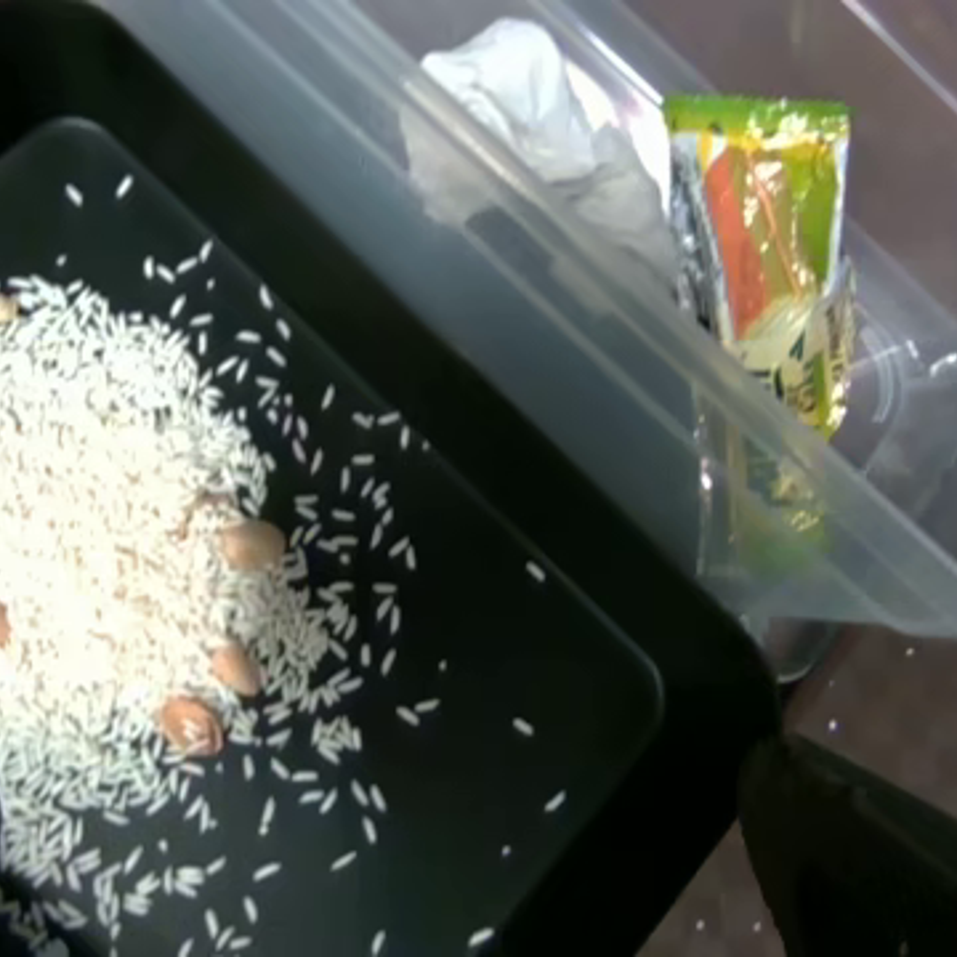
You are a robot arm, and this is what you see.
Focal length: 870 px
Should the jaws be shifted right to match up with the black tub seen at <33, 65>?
No
